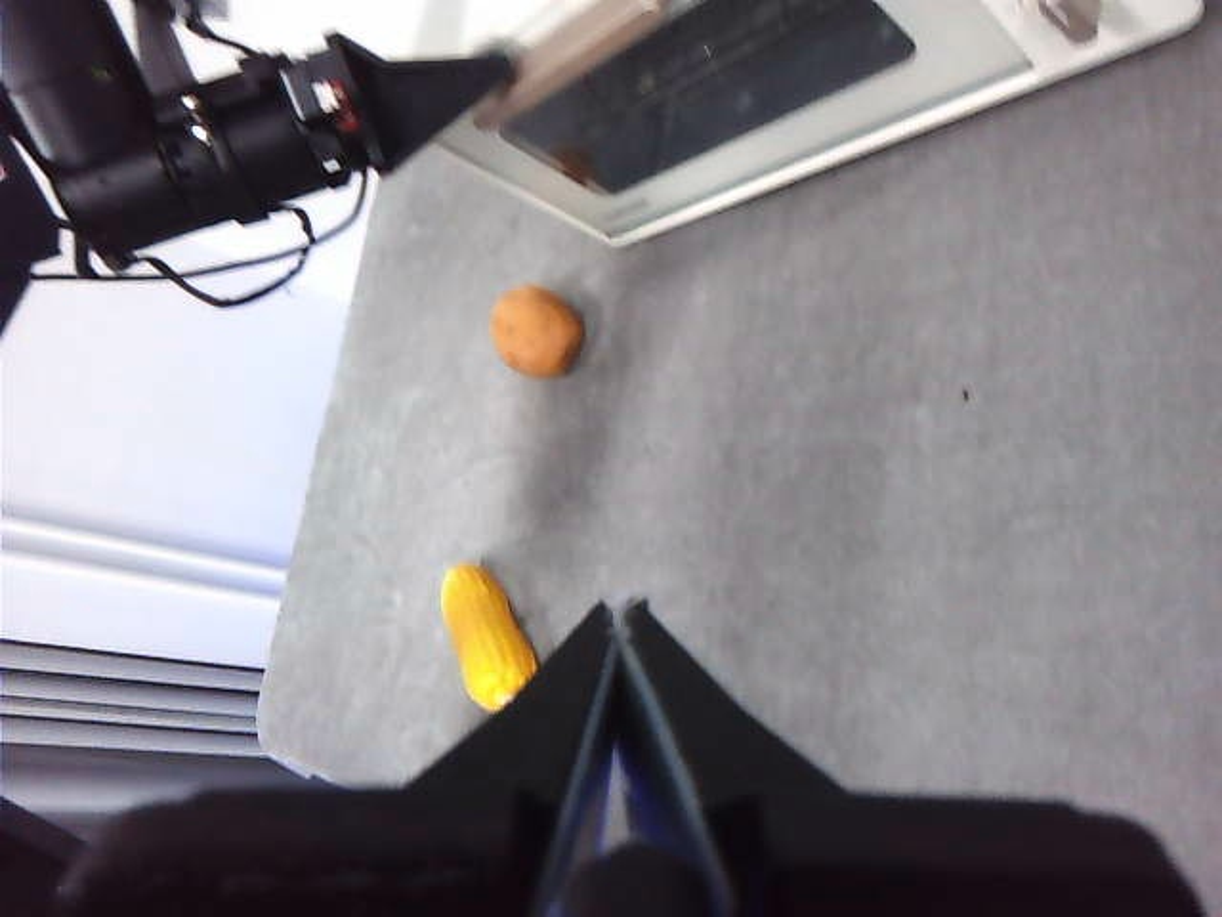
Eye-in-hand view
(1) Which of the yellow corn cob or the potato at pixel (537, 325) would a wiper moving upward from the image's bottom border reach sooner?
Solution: The yellow corn cob.
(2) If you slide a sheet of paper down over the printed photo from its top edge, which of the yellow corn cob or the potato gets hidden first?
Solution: The potato.
